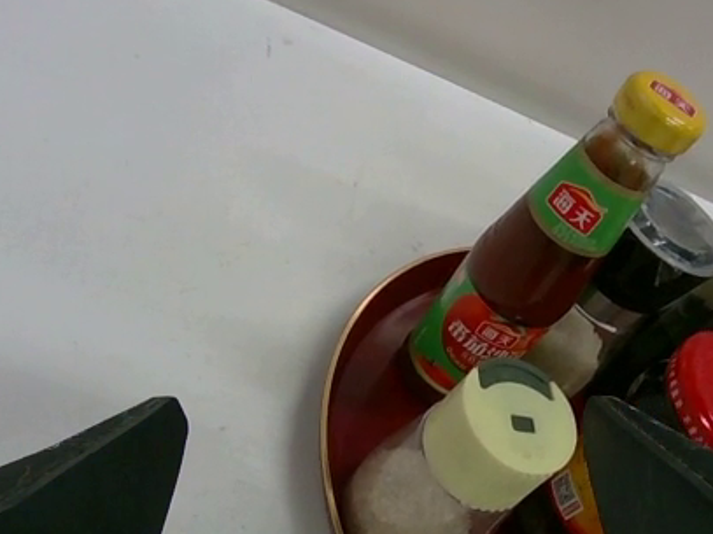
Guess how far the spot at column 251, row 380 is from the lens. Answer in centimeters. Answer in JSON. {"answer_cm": 33.1}
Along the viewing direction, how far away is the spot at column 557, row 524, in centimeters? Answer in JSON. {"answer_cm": 29.0}
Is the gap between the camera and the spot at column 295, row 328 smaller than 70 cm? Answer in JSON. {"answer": true}
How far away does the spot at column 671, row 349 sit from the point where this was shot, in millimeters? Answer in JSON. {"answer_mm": 352}
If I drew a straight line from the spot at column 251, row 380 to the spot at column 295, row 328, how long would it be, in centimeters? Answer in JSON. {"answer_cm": 4.2}
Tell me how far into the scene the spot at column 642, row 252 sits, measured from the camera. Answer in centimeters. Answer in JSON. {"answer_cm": 29.2}
